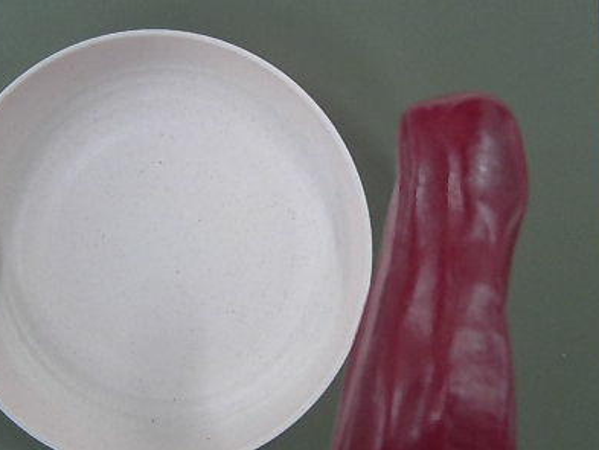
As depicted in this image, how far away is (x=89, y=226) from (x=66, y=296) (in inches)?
1.41

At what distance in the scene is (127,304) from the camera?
0.355 metres

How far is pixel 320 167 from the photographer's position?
0.336 metres

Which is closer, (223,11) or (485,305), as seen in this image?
(485,305)

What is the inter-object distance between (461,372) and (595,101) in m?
0.239

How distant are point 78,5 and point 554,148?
24.7 centimetres

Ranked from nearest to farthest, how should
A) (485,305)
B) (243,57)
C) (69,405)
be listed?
(485,305), (243,57), (69,405)

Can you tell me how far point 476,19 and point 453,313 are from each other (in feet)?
0.765

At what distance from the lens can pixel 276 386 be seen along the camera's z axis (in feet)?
1.122

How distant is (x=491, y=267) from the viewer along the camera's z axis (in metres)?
0.152

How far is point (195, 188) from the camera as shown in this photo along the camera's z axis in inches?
13.80

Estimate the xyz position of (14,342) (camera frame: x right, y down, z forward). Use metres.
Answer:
(-0.136, 0.056, 0.351)

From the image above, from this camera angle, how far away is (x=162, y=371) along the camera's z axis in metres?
0.353

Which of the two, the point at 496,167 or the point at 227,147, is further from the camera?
the point at 227,147

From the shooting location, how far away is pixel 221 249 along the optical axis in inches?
13.78

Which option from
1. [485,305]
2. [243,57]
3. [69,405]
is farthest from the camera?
[69,405]

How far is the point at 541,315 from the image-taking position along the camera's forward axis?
33.7 cm

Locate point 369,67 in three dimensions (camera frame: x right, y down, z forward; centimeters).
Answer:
(3.5, -7.7, 34.5)

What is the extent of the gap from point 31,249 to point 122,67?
99 millimetres

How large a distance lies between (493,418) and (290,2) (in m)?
0.260

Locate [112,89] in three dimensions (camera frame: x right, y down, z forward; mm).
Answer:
(-91, -66, 347)

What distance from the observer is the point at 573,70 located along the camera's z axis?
0.333 metres

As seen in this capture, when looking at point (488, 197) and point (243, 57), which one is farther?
point (243, 57)
